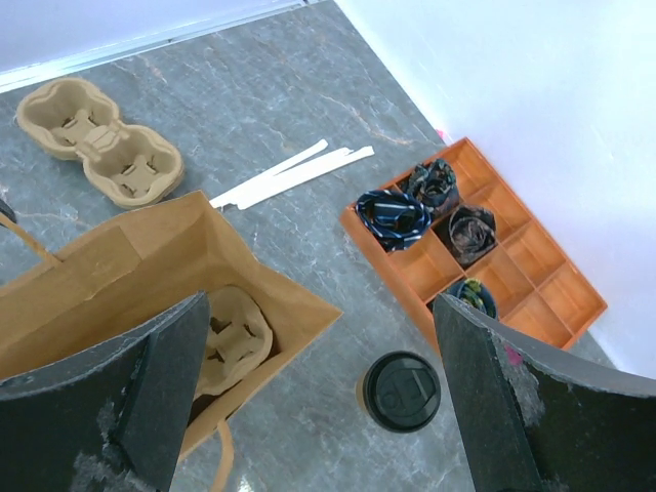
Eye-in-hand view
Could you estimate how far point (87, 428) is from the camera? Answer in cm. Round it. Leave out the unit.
7
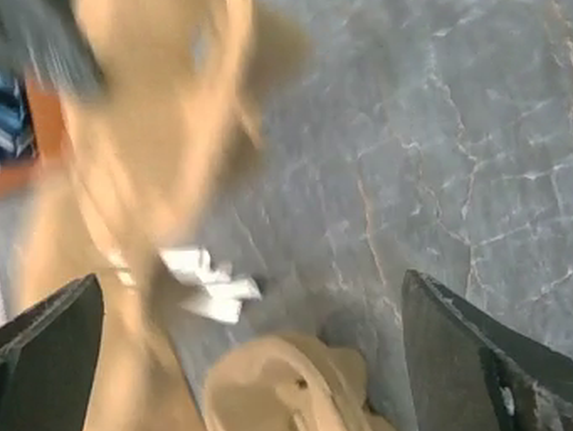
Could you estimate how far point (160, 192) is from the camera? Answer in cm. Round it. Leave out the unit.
21
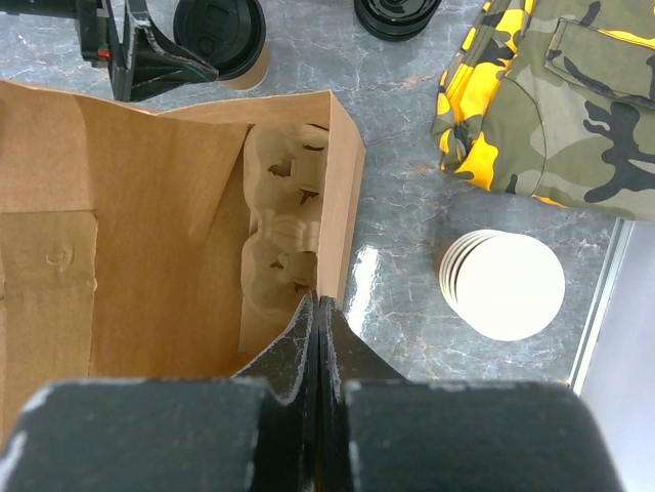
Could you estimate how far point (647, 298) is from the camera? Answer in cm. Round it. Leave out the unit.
44
